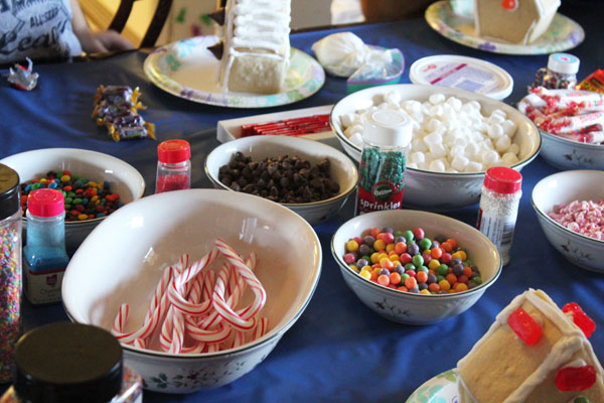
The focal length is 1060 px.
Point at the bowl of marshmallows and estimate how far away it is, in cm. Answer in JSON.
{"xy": [443, 140], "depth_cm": 116.7}
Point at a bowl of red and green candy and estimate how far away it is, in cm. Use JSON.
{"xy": [414, 264], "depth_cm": 99.6}
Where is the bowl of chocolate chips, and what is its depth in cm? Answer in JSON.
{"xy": [286, 172], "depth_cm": 109.9}
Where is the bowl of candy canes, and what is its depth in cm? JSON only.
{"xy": [195, 284], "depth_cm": 95.2}
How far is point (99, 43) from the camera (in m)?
1.60
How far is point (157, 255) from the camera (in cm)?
98.1
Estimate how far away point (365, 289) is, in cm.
95.0
